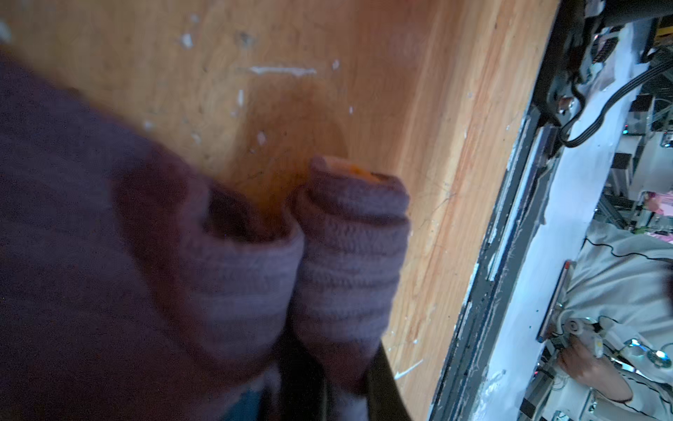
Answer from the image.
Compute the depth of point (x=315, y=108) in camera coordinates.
7.9 centimeters
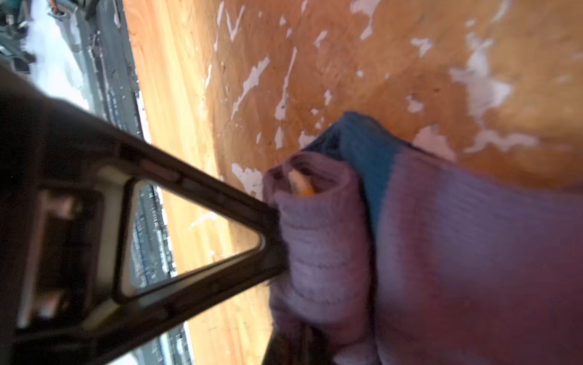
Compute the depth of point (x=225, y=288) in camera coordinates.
7.9 centimeters
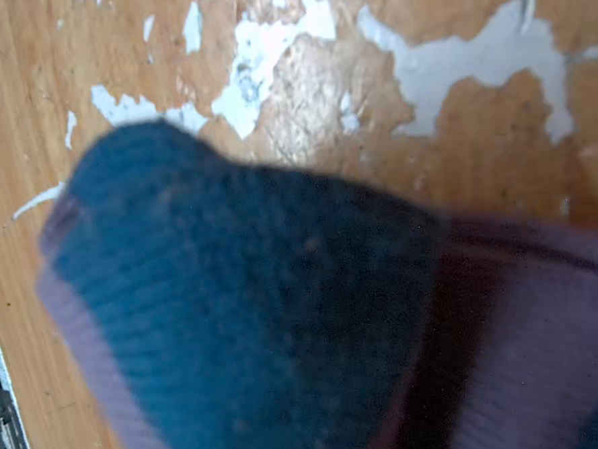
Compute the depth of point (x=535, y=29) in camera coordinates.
7.1 centimeters
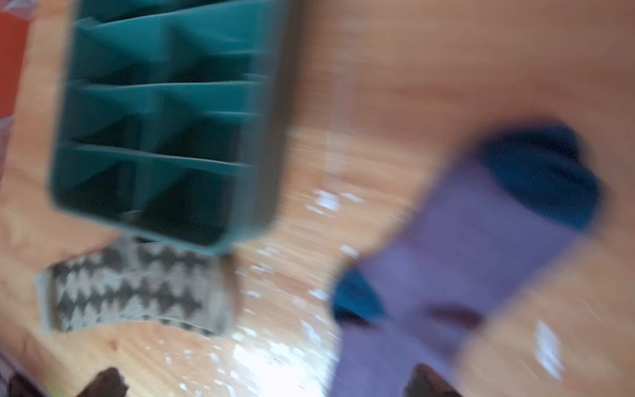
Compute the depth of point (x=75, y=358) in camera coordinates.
34.6 centimeters
